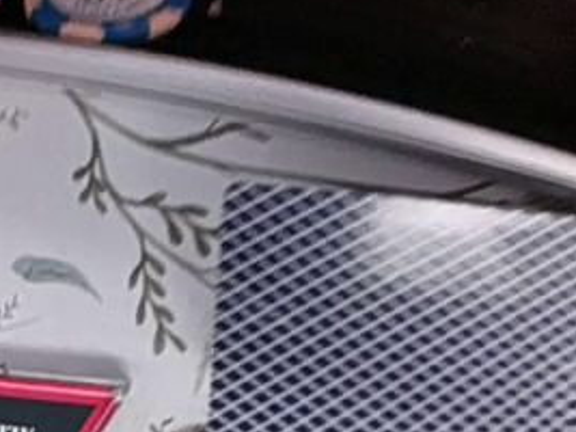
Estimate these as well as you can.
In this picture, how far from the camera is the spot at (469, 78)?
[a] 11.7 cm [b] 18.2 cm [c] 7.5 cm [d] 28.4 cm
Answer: [b]
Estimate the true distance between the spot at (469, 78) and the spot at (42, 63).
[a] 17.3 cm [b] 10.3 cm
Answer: [b]
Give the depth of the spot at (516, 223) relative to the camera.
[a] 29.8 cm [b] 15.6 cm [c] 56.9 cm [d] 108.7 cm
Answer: [b]
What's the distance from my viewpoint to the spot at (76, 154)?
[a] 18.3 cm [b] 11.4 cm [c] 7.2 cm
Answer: [a]
